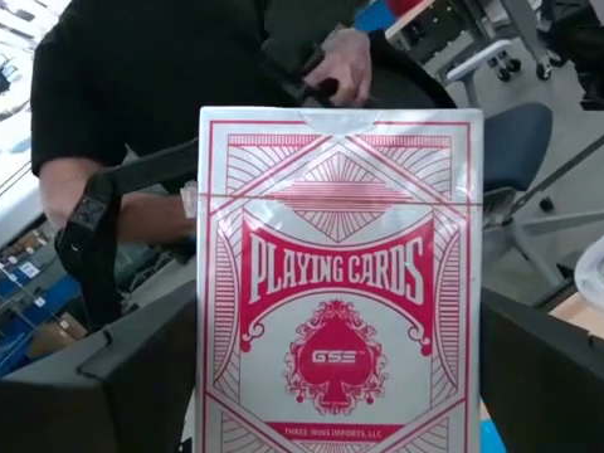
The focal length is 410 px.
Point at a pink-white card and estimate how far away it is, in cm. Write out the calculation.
Location: (340, 206)
Opposite edges: (198, 279), (478, 282)
Span in pixels = √((478 - 198)² + (282 - 279)²) = 280 px
Actual span ≈ 6.3 cm
Depth = focal length × actual span / span in pixels = 410 × 6.3 / 280 = 9.2 cm
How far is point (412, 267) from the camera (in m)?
0.091
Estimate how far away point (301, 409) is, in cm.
9.1
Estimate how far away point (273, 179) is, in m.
0.091
